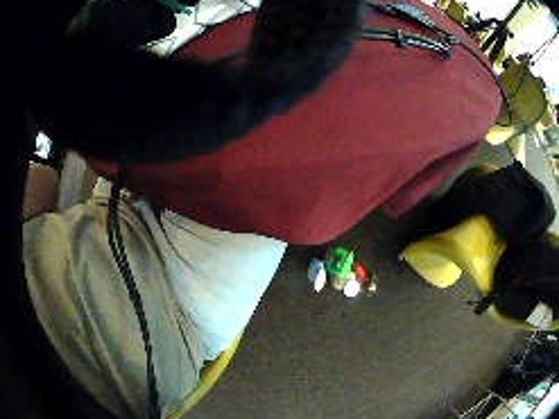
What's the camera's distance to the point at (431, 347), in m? 0.564 m.
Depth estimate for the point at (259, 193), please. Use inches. 4.2 in.
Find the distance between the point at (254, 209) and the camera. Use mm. 118 mm.
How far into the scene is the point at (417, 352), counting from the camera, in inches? 23.0 in.
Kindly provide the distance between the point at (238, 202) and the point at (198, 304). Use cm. 22.1 cm.
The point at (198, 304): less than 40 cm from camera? Yes.
